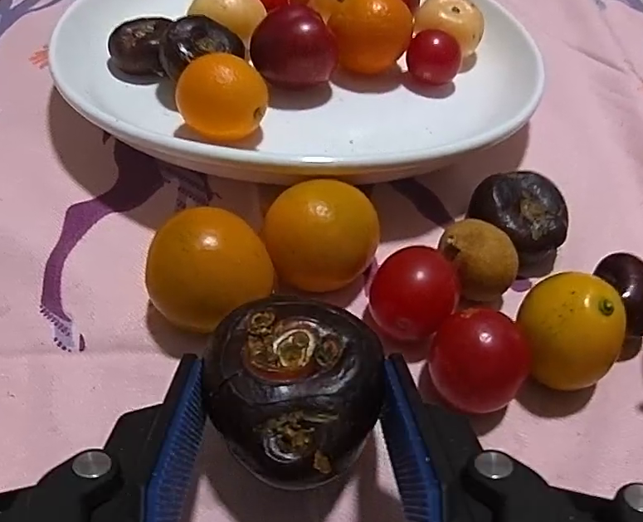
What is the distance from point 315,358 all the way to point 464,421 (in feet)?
0.12

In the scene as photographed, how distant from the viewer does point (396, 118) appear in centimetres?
22.9

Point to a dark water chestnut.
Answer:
[294,390]

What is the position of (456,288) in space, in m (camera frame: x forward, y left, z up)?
(0.157, -0.043, -0.009)

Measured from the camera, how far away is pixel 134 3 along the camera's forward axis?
0.884ft

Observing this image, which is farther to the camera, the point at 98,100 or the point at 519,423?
the point at 98,100

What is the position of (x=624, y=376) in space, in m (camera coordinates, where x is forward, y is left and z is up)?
(0.156, -0.108, -0.042)

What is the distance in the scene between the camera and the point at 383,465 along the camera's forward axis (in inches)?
5.31

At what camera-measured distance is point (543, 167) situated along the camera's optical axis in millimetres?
227

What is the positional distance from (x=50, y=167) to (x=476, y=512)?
0.21 metres

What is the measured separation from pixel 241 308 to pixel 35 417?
7.7cm

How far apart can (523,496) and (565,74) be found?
0.981ft

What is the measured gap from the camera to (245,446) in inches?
4.05

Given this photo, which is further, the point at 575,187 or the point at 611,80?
the point at 611,80

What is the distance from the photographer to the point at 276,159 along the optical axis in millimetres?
161

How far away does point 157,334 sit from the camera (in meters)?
0.16

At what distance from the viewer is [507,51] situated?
0.837ft

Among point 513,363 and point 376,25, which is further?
point 376,25
